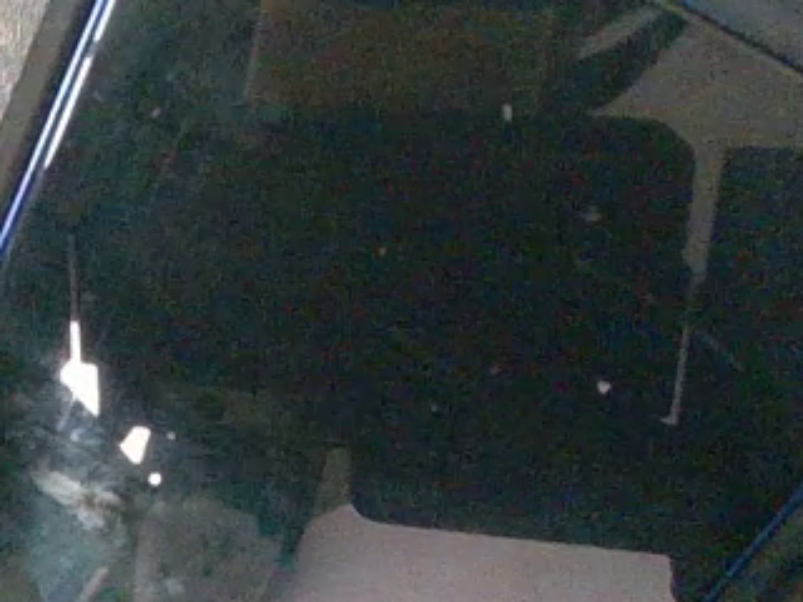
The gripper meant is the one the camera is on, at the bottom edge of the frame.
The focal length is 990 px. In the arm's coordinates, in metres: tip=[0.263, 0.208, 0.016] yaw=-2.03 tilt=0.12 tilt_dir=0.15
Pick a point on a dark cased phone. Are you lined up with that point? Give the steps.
Dark cased phone: pixel (425, 317)
Spot straight below the gripper: (292, 549)
Error right in the image ≈ 0.012 m
Error up in the image ≈ 0.026 m
Image right, in the arm's axes = (cos(yaw), sin(yaw)) = (cos(-2.03), sin(-2.03)) = (-0.443, -0.896)
Image up, in the arm's axes = (-sin(yaw), cos(yaw)) = (0.896, -0.443)
Move = error right * image right + error up * image up = 0.012 * (-0.443, -0.896) + 0.026 * (0.896, -0.443) = (0.018, -0.022) m
Goal = tip + move = (0.263, 0.208) + (0.018, -0.022) = (0.281, 0.186) m
Distance to move = sqrt(0.018^2 + (-0.022)^2) = 0.028 m
Lined up (within 0.02 m)? 0.028 >= 0.02, so no
